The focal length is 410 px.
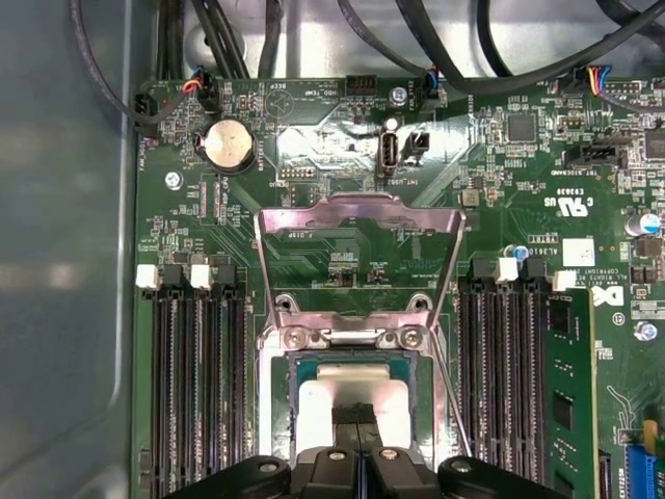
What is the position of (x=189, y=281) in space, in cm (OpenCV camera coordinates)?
(-5.5, 1.1, 16.1)

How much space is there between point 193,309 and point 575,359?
14.3 centimetres

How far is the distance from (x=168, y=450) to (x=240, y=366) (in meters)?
0.044

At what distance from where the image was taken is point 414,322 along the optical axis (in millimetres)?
165

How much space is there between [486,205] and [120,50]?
0.162 meters

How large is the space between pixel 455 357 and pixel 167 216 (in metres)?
0.132

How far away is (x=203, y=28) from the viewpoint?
0.189 m

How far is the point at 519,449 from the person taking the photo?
0.163m

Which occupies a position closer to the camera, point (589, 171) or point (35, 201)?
point (35, 201)

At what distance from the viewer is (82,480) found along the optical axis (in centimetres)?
13.9

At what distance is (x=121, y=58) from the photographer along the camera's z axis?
164 mm

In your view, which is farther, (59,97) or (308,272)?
(308,272)

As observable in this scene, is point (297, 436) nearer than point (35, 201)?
No

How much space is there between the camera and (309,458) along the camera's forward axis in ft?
0.357

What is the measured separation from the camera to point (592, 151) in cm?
16.4

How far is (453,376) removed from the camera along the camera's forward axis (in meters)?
0.166

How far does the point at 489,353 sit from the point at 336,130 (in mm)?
111

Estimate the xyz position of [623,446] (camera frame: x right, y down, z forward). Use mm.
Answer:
(120, 79, 166)

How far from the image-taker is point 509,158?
0.173 metres

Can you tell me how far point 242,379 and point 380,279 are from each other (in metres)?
0.069

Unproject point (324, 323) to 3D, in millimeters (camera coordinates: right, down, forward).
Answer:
(-2, 28, 165)
